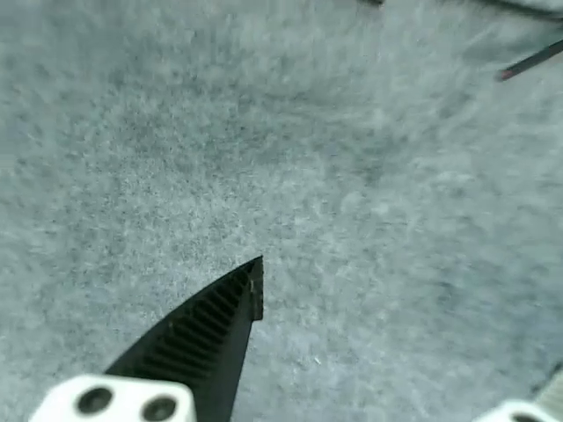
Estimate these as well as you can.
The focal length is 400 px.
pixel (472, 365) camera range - 17.2 centimetres
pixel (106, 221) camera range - 18.9 centimetres
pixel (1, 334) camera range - 20.6 centimetres
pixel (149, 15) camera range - 17.5 centimetres
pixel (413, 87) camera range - 16.2 centimetres
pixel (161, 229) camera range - 18.6 centimetres
